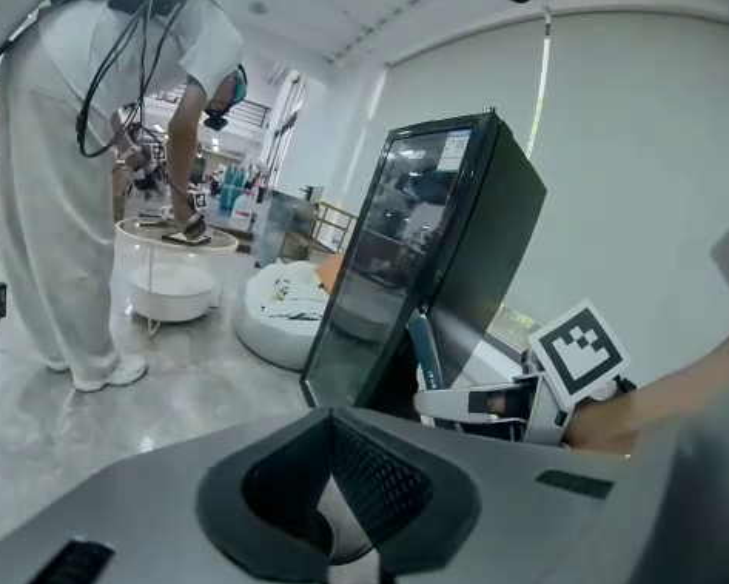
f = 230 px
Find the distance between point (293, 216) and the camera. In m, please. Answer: ~2.141 meters
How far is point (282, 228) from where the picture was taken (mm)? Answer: ~2151 millimeters
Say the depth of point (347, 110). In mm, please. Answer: ~2163 millimeters
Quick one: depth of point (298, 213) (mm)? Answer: ~2152 millimeters
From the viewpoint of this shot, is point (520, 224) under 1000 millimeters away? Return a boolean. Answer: true
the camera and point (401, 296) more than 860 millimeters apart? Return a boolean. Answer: false
